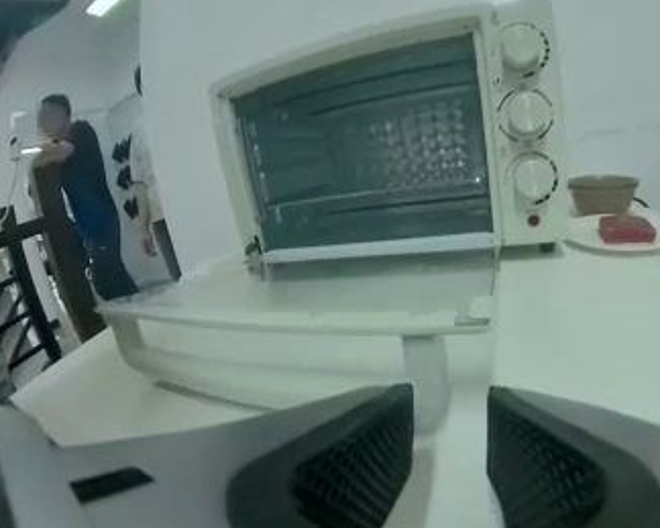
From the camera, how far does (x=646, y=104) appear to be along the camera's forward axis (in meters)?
0.327

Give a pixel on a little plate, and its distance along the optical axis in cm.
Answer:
(589,243), 25.5 cm

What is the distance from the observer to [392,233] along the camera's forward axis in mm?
377

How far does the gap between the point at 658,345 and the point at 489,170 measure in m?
0.219

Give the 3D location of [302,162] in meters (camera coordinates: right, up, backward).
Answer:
(-0.042, 0.138, -0.427)

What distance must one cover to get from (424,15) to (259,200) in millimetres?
316

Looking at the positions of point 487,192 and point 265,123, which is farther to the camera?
point 265,123

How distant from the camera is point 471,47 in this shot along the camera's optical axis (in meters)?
0.241

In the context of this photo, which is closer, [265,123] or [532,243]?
[532,243]

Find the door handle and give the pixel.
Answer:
[261,370]

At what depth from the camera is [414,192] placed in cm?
35.4

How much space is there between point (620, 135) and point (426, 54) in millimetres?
458

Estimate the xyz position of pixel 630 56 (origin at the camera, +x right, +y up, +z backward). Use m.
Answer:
(0.522, 0.405, -0.310)

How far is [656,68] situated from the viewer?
11.33 inches

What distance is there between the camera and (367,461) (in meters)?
0.080

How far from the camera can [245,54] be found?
0.680 metres

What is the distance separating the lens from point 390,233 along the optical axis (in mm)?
379

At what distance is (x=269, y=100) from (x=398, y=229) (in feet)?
0.810

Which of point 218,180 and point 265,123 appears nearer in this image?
point 265,123
